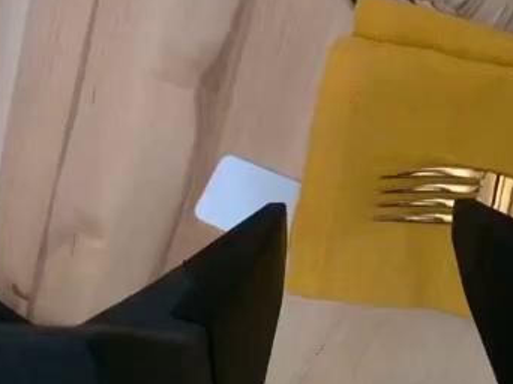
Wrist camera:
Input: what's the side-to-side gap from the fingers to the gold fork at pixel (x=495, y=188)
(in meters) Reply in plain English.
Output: The horizontal offset in the image from the tool tip to the gold fork at pixel (x=495, y=188) is 0.056 m right.
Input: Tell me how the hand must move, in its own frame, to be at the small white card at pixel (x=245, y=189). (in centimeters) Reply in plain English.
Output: The hand-frame displacement from the fingertips to the small white card at pixel (x=245, y=189) is 5.4 cm left, 5.4 cm down and 12.7 cm forward.
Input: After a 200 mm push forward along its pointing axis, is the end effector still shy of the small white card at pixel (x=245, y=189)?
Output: no
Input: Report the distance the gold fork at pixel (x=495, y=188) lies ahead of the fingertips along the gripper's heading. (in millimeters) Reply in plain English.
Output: Along where the gripper points, the separation between its tips and the gold fork at pixel (x=495, y=188) is 80 mm.
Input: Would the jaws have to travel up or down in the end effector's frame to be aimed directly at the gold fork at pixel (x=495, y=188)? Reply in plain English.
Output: In the gripper frame, pointing straight at the gold fork at pixel (x=495, y=188) requires the gripper to move down.
